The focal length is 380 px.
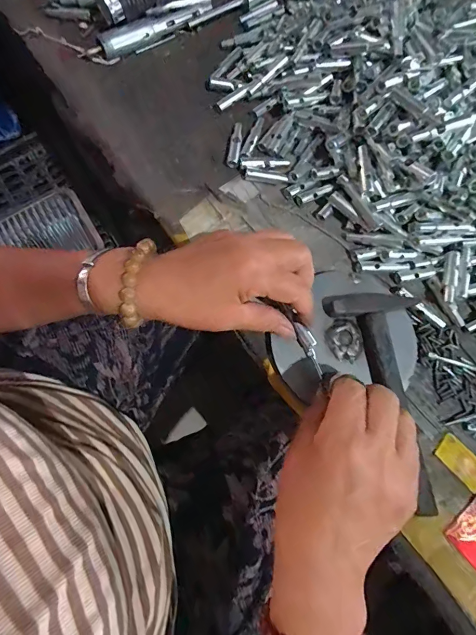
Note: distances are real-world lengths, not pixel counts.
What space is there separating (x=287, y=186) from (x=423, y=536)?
1.058 ft

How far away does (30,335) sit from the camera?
44.1 centimetres

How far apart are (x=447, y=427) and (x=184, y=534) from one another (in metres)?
0.266

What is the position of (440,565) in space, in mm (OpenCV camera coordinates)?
(155, 189, 308)

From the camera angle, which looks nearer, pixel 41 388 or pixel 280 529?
pixel 280 529

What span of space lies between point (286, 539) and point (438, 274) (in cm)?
26.6

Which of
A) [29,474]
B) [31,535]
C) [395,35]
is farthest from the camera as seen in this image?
[395,35]

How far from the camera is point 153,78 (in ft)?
1.306

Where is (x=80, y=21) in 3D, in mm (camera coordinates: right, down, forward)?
(-179, -336, 402)

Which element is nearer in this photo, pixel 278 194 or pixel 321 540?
pixel 321 540

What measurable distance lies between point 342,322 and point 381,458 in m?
0.126

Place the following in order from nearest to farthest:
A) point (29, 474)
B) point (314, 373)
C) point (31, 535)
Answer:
point (31, 535), point (29, 474), point (314, 373)

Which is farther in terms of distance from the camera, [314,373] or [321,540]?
[314,373]

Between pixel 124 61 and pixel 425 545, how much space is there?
54.2 cm

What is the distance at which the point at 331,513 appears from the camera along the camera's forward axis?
0.235 metres

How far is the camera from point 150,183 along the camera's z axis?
365 millimetres

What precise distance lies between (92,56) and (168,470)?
0.466 m

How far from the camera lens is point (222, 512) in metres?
0.390

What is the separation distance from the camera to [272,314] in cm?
30.9

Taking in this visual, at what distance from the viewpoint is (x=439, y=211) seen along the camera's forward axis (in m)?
0.353

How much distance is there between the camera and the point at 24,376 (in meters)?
0.399

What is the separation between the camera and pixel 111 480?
35.3cm

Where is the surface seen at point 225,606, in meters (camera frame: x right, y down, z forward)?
(-0.013, 0.278, 0.383)
